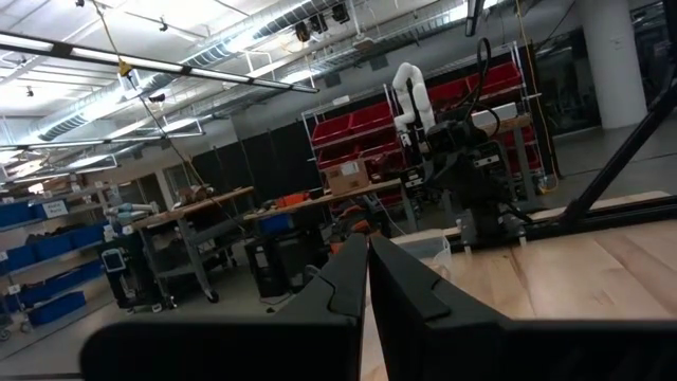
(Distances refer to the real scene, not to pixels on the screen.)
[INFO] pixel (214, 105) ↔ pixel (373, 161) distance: 10 feet
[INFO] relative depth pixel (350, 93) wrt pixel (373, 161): 6 feet
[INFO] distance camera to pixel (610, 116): 15 feet
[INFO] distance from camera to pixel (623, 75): 15 feet
